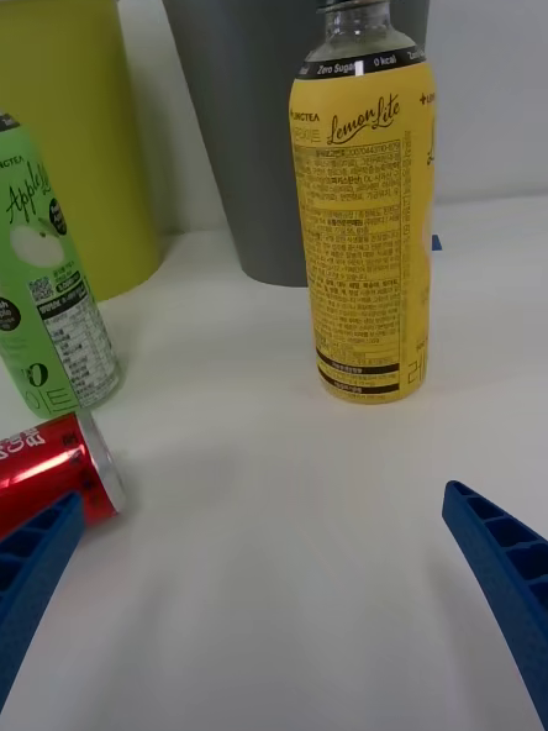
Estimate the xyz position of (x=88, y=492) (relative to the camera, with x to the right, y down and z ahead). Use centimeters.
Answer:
(-8.0, 5.4, 20.6)

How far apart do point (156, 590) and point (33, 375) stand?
0.151 metres

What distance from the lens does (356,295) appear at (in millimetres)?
234

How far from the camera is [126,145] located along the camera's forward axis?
416mm

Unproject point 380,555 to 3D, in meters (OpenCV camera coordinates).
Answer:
(0.044, 0.077, 0.198)

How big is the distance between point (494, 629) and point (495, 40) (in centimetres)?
49.5

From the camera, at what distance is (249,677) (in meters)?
0.167

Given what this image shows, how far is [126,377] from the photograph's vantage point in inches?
13.12

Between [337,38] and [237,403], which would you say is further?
[237,403]

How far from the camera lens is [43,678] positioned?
0.574ft

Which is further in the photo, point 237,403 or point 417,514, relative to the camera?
point 237,403

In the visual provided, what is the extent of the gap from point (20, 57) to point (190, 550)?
0.341 m

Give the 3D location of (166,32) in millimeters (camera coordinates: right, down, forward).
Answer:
(-103, -319, 454)

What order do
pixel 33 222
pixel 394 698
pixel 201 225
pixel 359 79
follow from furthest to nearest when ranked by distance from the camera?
pixel 201 225
pixel 33 222
pixel 359 79
pixel 394 698

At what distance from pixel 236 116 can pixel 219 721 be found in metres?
0.345

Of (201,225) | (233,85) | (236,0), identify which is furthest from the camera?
(201,225)

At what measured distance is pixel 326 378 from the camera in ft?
0.924

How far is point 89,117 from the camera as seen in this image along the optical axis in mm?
374

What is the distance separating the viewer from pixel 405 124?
0.630 ft

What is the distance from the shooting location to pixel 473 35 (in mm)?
442

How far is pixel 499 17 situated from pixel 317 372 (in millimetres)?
384

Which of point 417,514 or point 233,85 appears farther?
point 233,85

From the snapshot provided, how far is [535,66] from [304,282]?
1.015 ft
